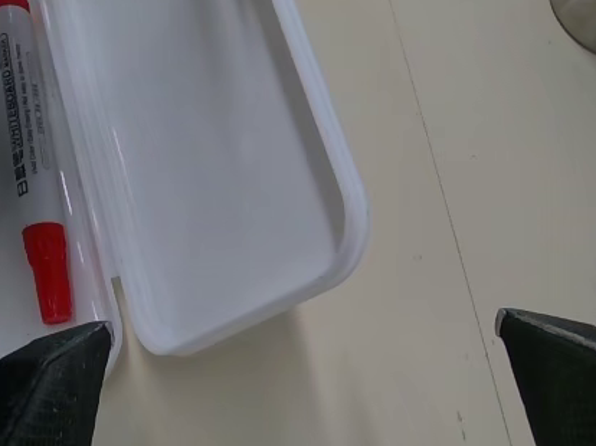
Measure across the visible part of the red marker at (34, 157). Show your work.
Real size ≈ 1.3 cm
Edge pixels: (11, 160), (51, 155)
Apparent size = √((51 - 11)² + (160 - 155)²) = 40 px
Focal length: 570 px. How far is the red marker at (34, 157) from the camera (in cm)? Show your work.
Depth = focal length × real size / apparent size = 570 × 1.3 / 40 = 18.5 cm
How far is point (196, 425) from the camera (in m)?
0.193
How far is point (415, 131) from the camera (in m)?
0.282
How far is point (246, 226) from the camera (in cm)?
14.8
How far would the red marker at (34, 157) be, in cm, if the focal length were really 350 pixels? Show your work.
Depth = focal length × real size / apparent size = 350 × 1.3 / 40 = 11.4 cm
